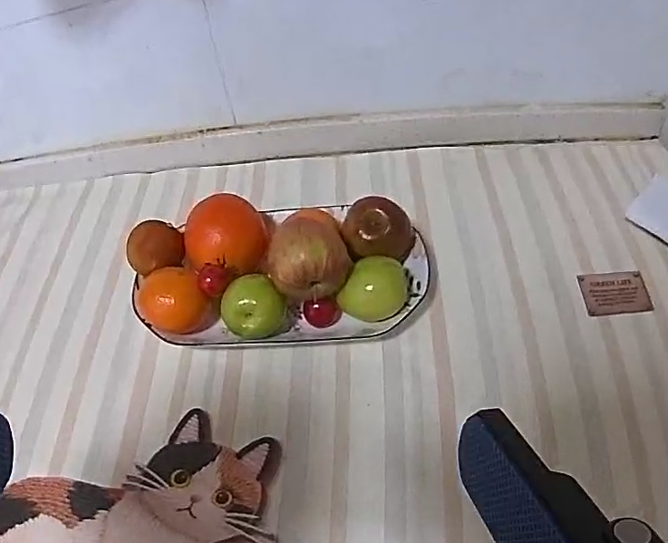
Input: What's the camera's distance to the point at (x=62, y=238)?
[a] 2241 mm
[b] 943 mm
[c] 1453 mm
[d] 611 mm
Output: d
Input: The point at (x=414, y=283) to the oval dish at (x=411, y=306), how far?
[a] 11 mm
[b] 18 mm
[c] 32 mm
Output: c
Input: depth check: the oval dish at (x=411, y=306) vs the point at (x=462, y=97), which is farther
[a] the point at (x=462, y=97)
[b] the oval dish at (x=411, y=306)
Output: a
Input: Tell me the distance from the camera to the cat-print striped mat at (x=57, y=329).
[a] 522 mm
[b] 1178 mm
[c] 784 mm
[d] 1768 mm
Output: a
